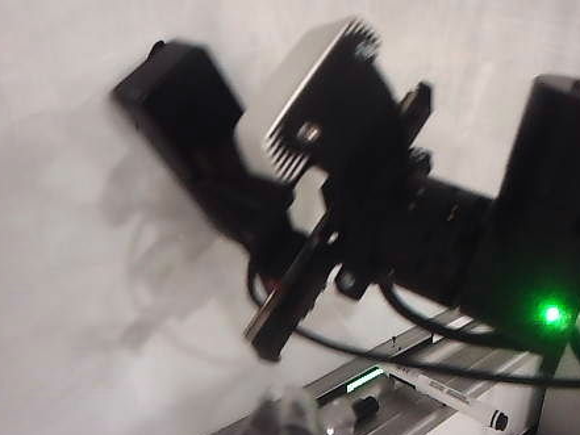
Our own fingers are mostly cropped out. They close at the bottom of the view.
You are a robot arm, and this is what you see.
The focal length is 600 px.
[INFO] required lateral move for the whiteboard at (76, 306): left
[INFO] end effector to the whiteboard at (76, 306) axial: 19.6 cm
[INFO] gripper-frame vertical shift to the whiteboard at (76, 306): down by 14.8 cm
